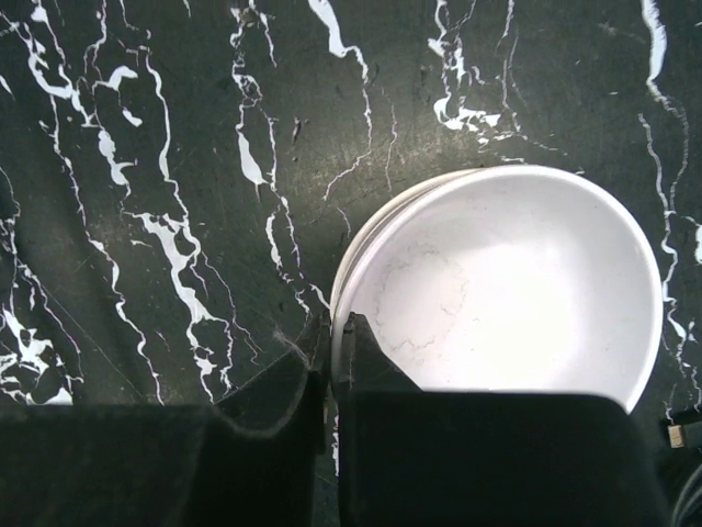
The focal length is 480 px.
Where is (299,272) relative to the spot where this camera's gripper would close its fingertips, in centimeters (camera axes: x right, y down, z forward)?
(-2.2, -1.4, 9.4)

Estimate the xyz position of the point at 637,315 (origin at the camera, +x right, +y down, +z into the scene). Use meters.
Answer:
(0.095, 0.017, 0.154)

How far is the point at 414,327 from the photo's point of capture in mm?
178

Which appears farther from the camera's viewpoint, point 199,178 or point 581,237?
point 199,178

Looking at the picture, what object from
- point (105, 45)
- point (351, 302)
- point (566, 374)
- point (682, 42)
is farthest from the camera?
point (105, 45)

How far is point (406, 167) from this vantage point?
231mm

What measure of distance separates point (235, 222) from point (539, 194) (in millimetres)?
151

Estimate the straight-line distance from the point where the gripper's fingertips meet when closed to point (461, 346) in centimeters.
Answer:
5.7

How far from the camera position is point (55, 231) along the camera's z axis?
9.96 inches

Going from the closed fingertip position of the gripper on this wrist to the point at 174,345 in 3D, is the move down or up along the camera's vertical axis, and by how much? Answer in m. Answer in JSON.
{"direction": "down", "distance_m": 0.024}

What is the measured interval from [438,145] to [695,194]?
124 mm

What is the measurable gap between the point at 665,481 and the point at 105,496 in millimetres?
290

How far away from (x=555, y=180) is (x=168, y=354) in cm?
20.9

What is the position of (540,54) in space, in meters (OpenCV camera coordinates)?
(0.088, -0.097, 0.219)

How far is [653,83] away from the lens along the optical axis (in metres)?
0.22

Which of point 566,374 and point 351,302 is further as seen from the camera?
point 566,374

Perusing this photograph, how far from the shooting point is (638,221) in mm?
224

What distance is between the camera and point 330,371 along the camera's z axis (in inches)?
4.67

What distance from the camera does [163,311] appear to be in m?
0.25

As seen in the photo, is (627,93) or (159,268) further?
(159,268)

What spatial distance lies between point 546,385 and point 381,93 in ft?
0.49

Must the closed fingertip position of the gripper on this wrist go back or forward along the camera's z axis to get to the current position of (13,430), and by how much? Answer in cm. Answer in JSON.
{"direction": "back", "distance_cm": 11.7}

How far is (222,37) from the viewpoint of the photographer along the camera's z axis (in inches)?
9.15

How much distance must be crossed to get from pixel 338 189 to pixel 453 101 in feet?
0.23

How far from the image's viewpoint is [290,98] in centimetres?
23.3

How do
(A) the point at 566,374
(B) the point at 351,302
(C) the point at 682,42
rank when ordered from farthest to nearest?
1. (C) the point at 682,42
2. (A) the point at 566,374
3. (B) the point at 351,302

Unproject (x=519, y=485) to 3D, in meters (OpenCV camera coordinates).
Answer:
(0.011, 0.014, 0.030)
